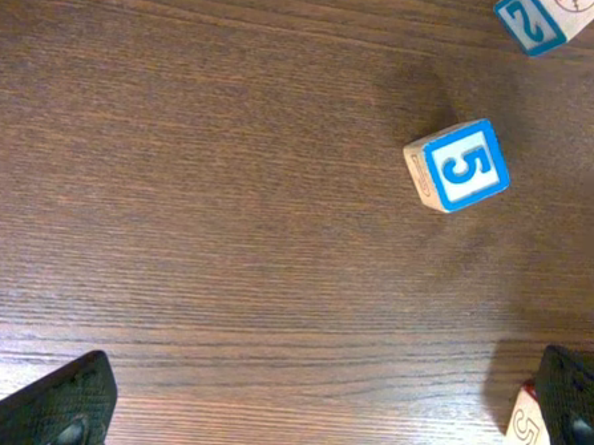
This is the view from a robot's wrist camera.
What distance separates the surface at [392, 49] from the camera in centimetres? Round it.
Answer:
19
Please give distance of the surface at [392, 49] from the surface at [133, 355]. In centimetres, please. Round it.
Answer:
19
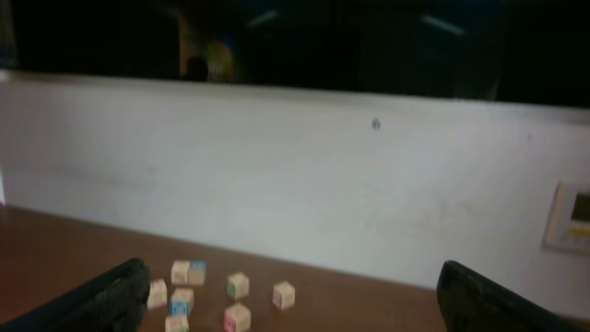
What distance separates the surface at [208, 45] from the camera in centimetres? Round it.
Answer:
70
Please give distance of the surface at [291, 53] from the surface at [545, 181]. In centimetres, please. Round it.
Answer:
56
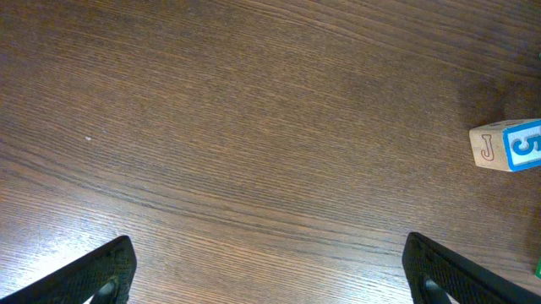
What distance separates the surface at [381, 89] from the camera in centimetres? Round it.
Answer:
21
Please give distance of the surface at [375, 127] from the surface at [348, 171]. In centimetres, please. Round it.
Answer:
4
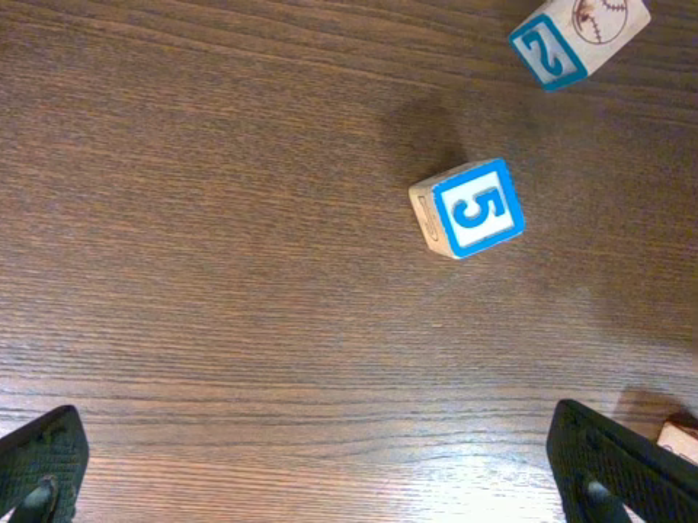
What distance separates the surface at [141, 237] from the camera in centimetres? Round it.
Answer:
19
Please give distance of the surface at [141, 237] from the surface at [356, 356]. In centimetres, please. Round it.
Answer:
11
